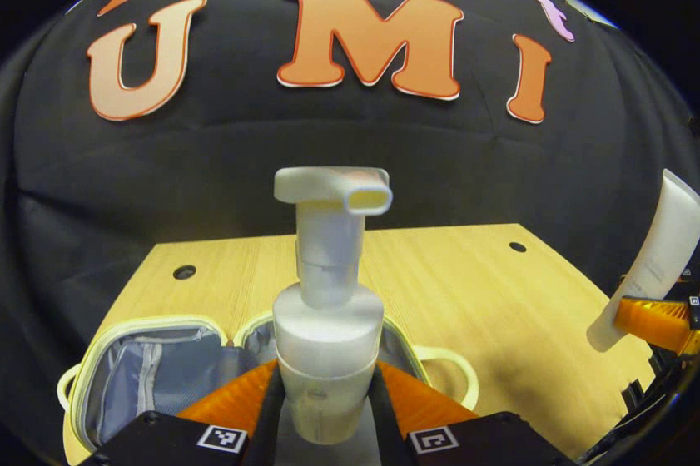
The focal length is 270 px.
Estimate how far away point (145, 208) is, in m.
0.561
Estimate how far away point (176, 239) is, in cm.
64.9
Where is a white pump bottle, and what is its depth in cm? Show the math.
Position in the image: (326, 308)
Opposite edges: (273, 305), (383, 306)
Apparent size = sqrt((383 - 273)**2 + (306 - 305)**2) = 110 px
True size ~ 4.1 cm
Depth = focal length * true size / apparent size = 270 * 4.1 / 110 = 10.1 cm
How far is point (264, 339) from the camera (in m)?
0.377
